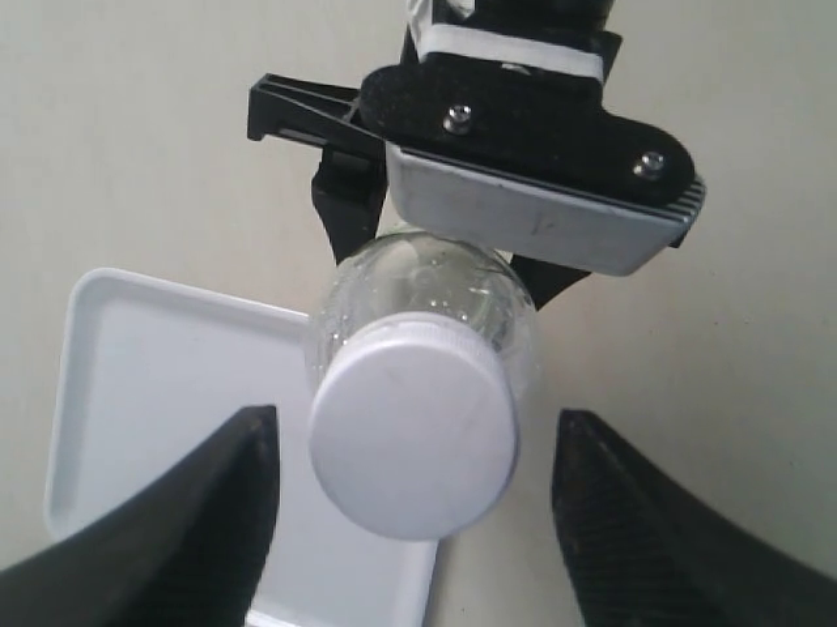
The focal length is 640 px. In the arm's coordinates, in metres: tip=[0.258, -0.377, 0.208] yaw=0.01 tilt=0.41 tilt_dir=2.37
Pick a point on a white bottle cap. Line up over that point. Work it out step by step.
White bottle cap: pixel (413, 425)
Where the gripper would land: (424, 456)
Gap right in the picture: about -0.002 m
Gap up in the picture: about 0.006 m
Picture right, in the arm's axes = (cos(yaw), sin(yaw)) = (cos(0.01), sin(0.01)) = (1.000, 0.010)
Picture up, in the arm's axes = (-sin(yaw), cos(yaw)) = (-0.010, 1.000)
Move = gap right * picture right + gap up * picture up = -0.002 * (1.000, 0.010) + 0.006 * (-0.010, 1.000) = (-0.002, 0.006) m
Goal = tip + move = (0.258, -0.377) + (-0.002, 0.006) = (0.256, -0.371) m
Distance to move = sqrt((-0.002)^2 + 0.006^2) = 0.006 m
Already lined up (within 0.02 m)? 0.006 < 0.02, so yes
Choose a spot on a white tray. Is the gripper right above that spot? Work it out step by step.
White tray: pixel (158, 352)
Where the gripper would land: (424, 456)
Gap right in the picture: about -0.236 m
Gap up in the picture: about -0.031 m, after correcting for the viewing angle (in raw pixels, the point is above the landing spot)
Picture right, in the arm's axes = (cos(yaw), sin(yaw)) = (cos(0.01), sin(0.01)) = (1.000, 0.010)
Picture up, in the arm's axes = (-sin(yaw), cos(yaw)) = (-0.010, 1.000)
Move = gap right * picture right + gap up * picture up = -0.236 * (1.000, 0.010) + (-0.031) * (-0.010, 1.000) = (-0.236, -0.033) m
Goal = tip + move = (0.258, -0.377) + (-0.236, -0.033) = (0.022, -0.410) m
Distance to move = sqrt((-0.236)^2 + (-0.033)^2) = 0.238 m
Lined up (within 0.02 m)? 0.238 >= 0.02, so no
